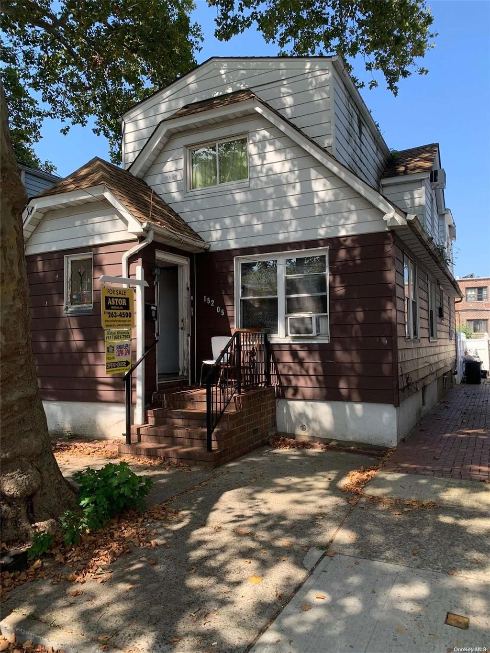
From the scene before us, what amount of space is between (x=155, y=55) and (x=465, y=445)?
12.8 metres

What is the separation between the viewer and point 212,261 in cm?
879

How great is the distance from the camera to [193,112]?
29.0 ft

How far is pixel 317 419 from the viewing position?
7641 mm

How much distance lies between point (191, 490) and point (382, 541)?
2.27 meters

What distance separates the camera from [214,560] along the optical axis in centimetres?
358

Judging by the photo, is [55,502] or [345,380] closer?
[55,502]

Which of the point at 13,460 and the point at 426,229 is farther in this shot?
the point at 426,229

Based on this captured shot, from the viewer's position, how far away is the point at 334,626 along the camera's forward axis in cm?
272

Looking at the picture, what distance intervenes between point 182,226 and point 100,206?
1563 mm

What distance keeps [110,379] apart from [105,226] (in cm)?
283

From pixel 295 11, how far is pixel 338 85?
15.4 ft

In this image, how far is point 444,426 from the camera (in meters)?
9.09

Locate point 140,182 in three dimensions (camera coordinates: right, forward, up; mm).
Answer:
(-2235, 9422, 3068)

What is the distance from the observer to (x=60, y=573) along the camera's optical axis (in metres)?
3.41

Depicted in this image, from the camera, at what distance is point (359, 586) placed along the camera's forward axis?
3133mm

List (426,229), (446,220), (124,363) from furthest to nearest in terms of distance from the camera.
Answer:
(446,220), (426,229), (124,363)

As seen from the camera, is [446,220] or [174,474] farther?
[446,220]

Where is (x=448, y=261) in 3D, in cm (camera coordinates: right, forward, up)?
(550, 1193, 176)

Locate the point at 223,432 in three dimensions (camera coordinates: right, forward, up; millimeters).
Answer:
(-311, 6430, -1542)

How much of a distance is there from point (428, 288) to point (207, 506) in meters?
9.15

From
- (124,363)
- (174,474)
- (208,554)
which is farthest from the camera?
(124,363)

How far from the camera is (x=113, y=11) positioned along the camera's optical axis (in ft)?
36.4
